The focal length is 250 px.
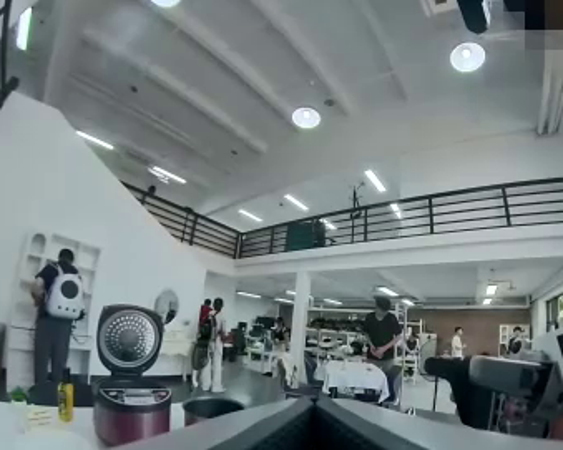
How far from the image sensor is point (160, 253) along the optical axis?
13.256 feet

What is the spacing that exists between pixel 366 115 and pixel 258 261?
14.490 ft

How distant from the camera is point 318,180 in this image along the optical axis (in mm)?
7501

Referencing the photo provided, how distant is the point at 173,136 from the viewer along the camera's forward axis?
7.101 metres

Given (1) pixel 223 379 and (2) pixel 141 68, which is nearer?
(1) pixel 223 379

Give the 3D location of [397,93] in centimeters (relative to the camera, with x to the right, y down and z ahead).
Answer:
(252.1, -305.9, 517.4)

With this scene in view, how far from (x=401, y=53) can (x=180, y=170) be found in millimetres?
7380

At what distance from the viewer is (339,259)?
4.683m

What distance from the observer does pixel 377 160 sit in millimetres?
5399

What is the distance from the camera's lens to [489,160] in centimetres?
378.3

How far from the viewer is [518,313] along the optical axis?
17.097ft

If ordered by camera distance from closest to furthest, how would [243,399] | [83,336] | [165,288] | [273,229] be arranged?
[83,336] < [243,399] < [165,288] < [273,229]

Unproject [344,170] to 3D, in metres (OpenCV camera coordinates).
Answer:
(1.484, -1.341, 5.936)

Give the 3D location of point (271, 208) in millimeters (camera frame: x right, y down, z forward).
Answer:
(-376, -631, 9519)

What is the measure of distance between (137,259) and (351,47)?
17.748 ft

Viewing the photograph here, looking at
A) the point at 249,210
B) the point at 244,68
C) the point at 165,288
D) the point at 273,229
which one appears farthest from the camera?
the point at 249,210

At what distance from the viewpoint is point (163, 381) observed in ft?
11.188

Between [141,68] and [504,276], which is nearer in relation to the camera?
[504,276]

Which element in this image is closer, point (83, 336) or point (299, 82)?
point (83, 336)

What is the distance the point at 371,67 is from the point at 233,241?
5524 mm

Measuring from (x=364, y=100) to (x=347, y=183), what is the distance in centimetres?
249.5

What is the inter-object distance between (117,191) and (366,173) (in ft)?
19.153

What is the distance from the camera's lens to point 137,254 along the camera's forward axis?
3.699 metres
